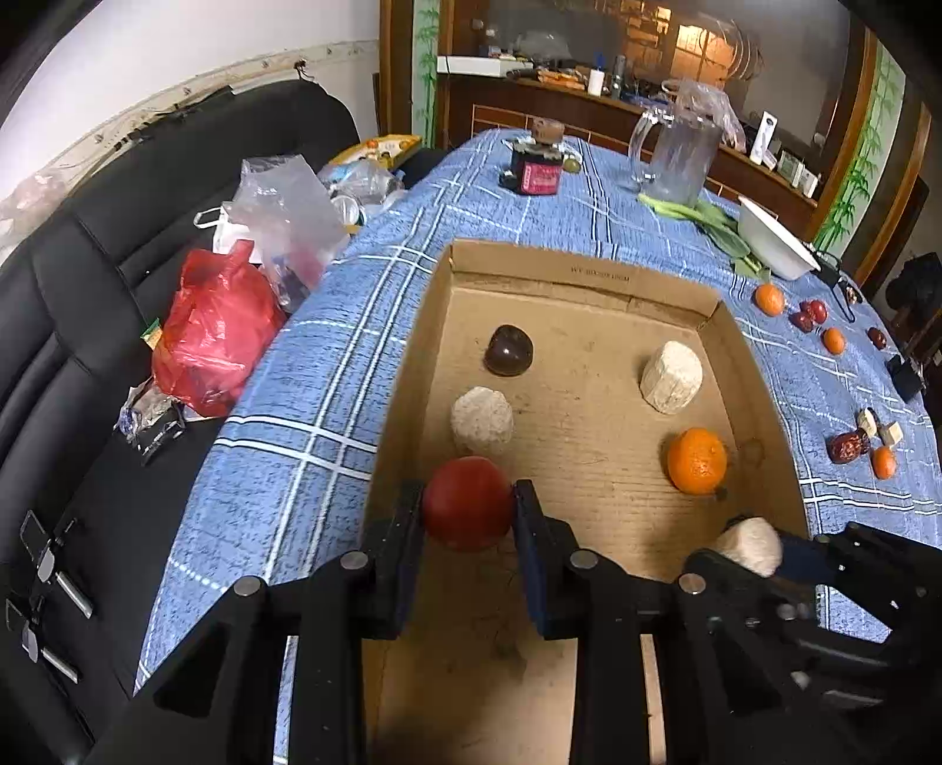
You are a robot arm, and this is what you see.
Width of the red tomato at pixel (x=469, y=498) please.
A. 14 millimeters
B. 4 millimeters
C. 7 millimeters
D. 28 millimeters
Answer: D. 28 millimeters
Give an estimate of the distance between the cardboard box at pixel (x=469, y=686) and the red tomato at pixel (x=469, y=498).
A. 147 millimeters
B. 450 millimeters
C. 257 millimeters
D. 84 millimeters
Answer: D. 84 millimeters
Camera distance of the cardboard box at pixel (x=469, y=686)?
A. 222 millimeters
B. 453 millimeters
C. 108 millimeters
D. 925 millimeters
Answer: C. 108 millimeters
